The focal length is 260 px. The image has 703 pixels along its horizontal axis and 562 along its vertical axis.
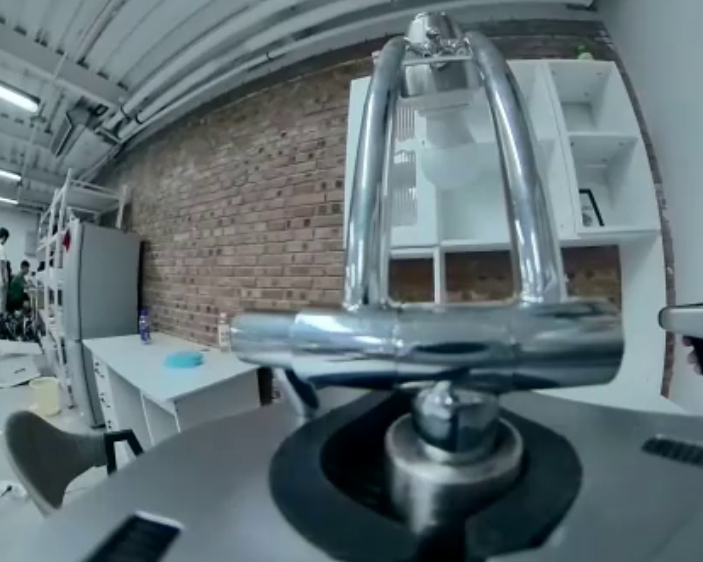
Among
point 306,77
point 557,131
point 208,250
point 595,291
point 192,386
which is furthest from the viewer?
point 208,250

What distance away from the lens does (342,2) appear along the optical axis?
0.839m

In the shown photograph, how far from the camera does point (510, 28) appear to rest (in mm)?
753

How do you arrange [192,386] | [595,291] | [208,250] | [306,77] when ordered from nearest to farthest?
1. [595,291]
2. [192,386]
3. [306,77]
4. [208,250]

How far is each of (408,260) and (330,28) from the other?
138.0cm

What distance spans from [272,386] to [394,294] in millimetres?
827

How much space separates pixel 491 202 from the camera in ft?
2.708

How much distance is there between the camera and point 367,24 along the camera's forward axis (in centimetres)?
97.5

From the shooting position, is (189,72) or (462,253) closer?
(462,253)

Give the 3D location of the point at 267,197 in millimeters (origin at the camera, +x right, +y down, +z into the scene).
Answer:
(-471, -440, 1357)

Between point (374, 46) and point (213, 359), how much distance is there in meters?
1.917

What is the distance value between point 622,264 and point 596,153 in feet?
1.407

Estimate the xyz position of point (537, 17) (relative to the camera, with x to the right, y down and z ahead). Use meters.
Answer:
(0.920, -1.383, 0.677)

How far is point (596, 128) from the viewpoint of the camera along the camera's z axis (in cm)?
58.9

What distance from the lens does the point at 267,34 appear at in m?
1.059

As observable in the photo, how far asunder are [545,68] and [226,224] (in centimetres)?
172.9

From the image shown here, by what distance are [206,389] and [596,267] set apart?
1612 millimetres

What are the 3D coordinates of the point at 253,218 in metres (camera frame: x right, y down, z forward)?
(-0.552, -0.335, 1.397)

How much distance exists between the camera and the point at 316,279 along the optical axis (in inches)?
48.24

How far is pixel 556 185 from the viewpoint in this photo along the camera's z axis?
1.930ft

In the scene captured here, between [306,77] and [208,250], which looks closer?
[306,77]

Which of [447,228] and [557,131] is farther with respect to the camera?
[447,228]

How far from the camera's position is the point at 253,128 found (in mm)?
1428
